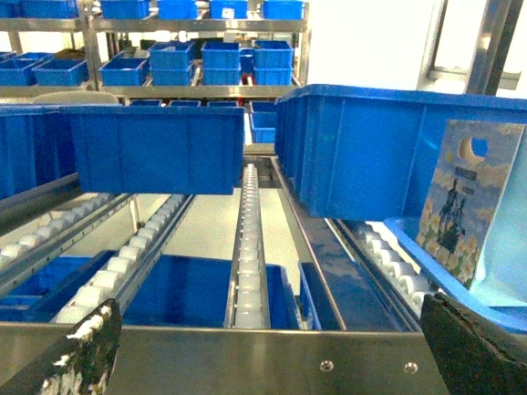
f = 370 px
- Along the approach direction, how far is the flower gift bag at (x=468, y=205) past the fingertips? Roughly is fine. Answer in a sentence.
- In the pointing direction, the distance still to close between the jaws and the flower gift bag at (x=468, y=205) is 0.22 meters.
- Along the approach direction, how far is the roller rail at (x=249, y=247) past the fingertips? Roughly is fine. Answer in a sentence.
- In the pointing direction, the distance still to close between the jaws and the roller rail at (x=249, y=247) is 0.32 meters.
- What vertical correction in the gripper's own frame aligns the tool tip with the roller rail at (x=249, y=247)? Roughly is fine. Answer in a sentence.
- The gripper's vertical error to the roller rail at (x=249, y=247), expressed in its own frame, is 0.19 meters down.
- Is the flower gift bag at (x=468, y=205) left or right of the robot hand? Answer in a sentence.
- Compared with the jaws, the flower gift bag at (x=468, y=205) is off to the right.
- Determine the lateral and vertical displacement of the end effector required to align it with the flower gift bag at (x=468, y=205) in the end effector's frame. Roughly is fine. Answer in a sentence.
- In the tool frame, pointing the fingers straight at the flower gift bag at (x=468, y=205) calls for a shift of 0.19 meters right and 0.08 meters down.
